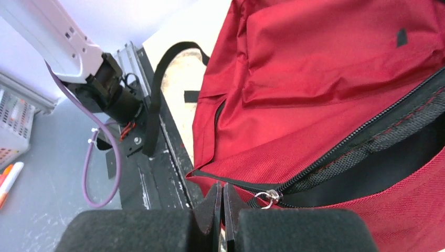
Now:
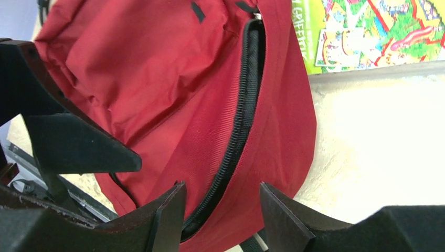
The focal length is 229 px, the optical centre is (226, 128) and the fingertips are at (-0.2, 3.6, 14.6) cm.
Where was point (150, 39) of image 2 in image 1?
[332, 39]
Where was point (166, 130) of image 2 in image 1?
[290, 115]
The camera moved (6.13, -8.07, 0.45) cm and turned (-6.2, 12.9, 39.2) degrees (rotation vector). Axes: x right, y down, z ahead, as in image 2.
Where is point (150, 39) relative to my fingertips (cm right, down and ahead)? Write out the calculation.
Same point in image 1: (332, 39)
Lens distortion: small
Corrected for the turn = (332, 39) rotated by (6.2, -12.9, -39.2) degrees = (195, -16)
Shift in y = -16 − 39 = -55 px
Pixels from centre = -16 − 128 = -144 px
Depth = (focal length × move down − pixels from centre × move ahead) / shift = (229 × (-8.07) − (-144) × 0.45) / (-55) = (-1848.03 − (-64.8)) / (-55) = -1783.23 / (-55) = 32.4 cm
Right of the camera ≈ -10.9 cm
Down from the camera ≈ -12.8 cm
Offset = (right, down, depth) − fingertips = (-10.9, -12.8, 32.4) − (-0.2, 3.6, 14.6) = (-10.7, -16.4, 17.8) cm
Is that point where the fingertips would close? no
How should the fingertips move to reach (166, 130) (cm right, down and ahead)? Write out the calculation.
Same point in image 1: (290, 115)
Lens distortion: small
Corrected for the turn = (290, 115) rotated by (6.2, -12.9, -39.2) degrees = (211, 72)
Shift in y = 72 − 130 = -58 px
Pixels from centre = 72 − 128 = -56 px
Depth = (focal length × move down − pixels from centre × move ahead) / shift = (229 × (-8.07) − (-56) × 0.45) / (-58) = (-1848.03 − (-25.2)) / (-58) = -1822.83 / (-58) = 31.4 cm
Right of the camera = (x − centre x) × depth / focal length = (166 − 226) × 31.4 / 229 = -8.2 cm
Down from the camera = (y − centre y) × depth / focal length = (130 − 128) × 31.4 / 229 = 0.3 cm
Offset = (right, down, depth) − fingertips = (-8.2, 0.3, 31.4) − (-0.2, 3.6, 14.6) = (-8.0, -3.3, 16.8) cm
Is that point where the fingertips would close? no
